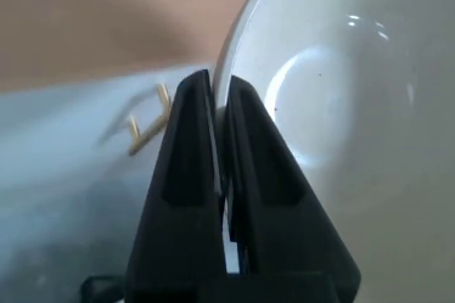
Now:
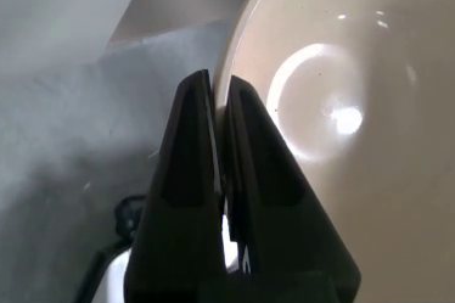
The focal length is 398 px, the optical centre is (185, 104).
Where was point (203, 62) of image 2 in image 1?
hidden
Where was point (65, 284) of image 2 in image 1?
out of view
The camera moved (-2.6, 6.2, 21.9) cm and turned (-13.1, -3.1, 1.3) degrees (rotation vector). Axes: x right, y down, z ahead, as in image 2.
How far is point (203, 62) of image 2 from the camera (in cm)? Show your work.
Same point in image 1: hidden, so can't triangulate
Estimated depth ≈ 83.8 cm
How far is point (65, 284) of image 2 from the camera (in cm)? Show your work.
Same point in image 1: out of view, so can't triangulate
Estimated depth ≈ 68.4 cm
